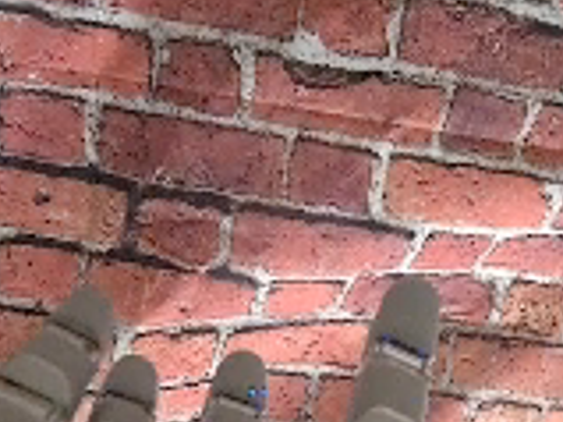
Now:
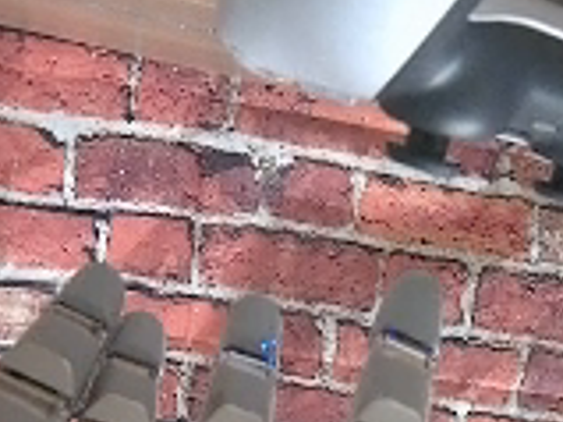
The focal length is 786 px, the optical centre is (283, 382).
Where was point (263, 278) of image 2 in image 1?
[174, 3]
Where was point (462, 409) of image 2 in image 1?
[385, 151]
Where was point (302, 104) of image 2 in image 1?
out of view
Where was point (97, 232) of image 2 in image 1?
out of view
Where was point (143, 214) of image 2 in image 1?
out of view
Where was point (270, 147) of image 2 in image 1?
out of view
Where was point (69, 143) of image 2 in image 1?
out of view
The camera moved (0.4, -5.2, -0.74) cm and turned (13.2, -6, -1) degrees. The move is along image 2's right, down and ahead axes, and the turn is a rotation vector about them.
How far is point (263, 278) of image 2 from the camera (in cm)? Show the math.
Same point in image 1: (174, 3)
Lens distortion: small, but non-square pixels can throw off triangulation
Depth ≈ 80.1 cm
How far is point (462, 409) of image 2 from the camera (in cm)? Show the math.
Same point in image 1: (385, 151)
Lens distortion: small, but non-square pixels can throw off triangulation
Depth ≈ 79.9 cm
